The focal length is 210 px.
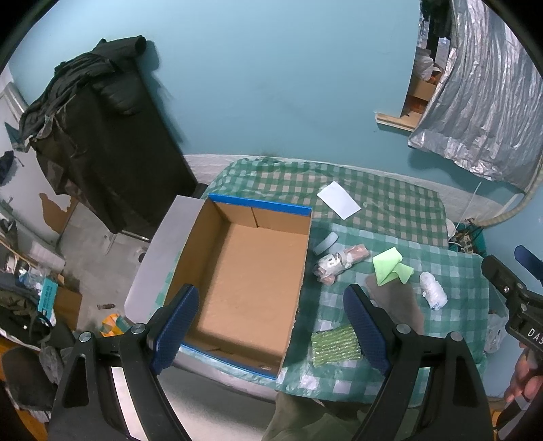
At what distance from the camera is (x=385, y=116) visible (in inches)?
25.06

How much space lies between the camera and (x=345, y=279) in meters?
0.419

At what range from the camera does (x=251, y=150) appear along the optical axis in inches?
39.96

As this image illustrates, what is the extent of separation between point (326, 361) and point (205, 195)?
94.5cm

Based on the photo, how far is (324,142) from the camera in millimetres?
865

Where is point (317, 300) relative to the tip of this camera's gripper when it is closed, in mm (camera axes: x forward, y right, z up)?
(275, 98, -113)

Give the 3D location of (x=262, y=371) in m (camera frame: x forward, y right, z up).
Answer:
(0.268, -0.011, -0.223)

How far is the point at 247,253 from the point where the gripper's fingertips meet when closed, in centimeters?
34.9

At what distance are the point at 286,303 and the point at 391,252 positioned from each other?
0.256 m

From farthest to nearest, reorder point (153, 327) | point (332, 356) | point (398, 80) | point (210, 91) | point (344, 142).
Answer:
point (344, 142) > point (210, 91) > point (398, 80) > point (332, 356) > point (153, 327)

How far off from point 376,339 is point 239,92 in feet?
2.970

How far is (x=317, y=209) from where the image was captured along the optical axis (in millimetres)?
910

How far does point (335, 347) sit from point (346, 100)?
0.798 meters

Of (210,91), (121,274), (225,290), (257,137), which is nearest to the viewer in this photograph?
(225,290)

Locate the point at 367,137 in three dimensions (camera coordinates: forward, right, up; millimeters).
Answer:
(770, 419, 391)

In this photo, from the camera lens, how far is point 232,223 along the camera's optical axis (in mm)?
517

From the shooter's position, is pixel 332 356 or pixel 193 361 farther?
pixel 193 361

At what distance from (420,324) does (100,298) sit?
192.1cm

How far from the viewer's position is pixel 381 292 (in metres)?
0.366

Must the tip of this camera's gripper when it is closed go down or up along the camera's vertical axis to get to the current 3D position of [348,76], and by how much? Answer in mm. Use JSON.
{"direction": "up", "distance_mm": 572}

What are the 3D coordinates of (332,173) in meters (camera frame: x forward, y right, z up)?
(0.948, 0.302, 0.264)

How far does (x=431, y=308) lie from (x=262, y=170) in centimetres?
93.5

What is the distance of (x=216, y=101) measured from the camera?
2.544 feet

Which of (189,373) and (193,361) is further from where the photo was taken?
(193,361)

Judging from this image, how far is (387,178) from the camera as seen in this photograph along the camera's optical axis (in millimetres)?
906

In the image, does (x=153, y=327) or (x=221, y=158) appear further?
(x=221, y=158)

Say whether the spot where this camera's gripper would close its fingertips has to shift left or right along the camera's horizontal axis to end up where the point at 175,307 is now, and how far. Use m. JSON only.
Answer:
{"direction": "left", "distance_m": 0.045}
